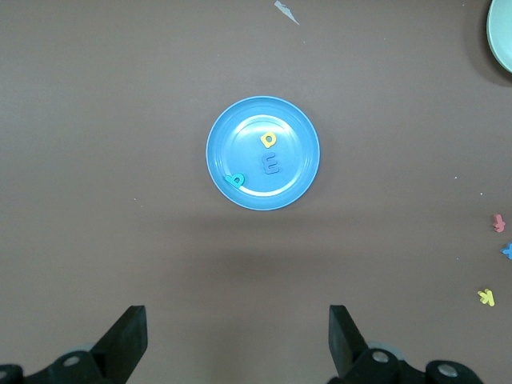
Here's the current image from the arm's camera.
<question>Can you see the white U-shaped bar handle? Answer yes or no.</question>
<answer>No.</answer>
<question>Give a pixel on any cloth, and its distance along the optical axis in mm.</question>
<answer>Not in the image.</answer>
